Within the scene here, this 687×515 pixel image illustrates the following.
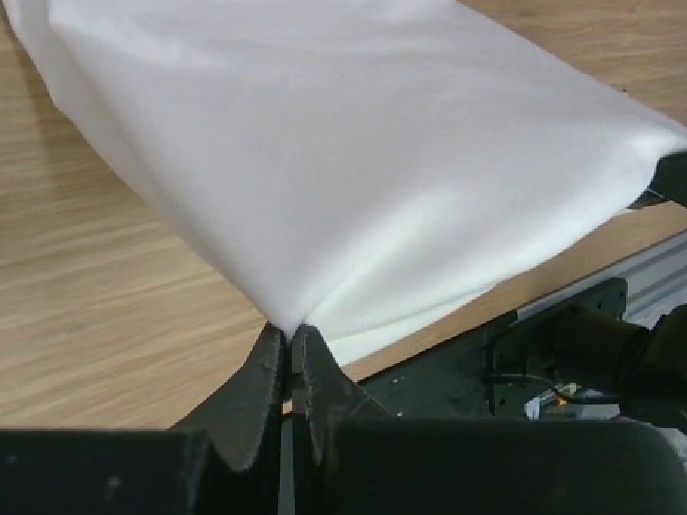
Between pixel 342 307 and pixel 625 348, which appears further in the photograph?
pixel 625 348

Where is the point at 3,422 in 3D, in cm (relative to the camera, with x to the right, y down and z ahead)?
(-15.2, 7.4, 24.8)

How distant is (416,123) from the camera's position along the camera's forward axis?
0.696 feet

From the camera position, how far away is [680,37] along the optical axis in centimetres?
57.6

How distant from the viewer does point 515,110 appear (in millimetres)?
232

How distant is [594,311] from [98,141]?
1.400 feet

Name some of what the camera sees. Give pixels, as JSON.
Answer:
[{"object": "white t-shirt", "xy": [319, 144]}]

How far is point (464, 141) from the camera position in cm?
20.9

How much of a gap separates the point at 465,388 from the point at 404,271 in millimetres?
316

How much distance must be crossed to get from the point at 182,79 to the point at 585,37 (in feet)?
1.273

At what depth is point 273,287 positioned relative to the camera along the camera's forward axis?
0.142 metres

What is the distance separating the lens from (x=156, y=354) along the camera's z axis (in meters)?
0.290

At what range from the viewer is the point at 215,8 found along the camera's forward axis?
23.5cm

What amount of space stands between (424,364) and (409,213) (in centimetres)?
26.6

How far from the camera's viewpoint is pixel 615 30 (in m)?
0.502

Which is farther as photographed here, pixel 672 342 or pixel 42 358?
pixel 672 342

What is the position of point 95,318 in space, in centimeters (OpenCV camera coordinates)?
(-11.7, 2.9, 26.7)

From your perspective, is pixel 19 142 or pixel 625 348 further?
pixel 625 348
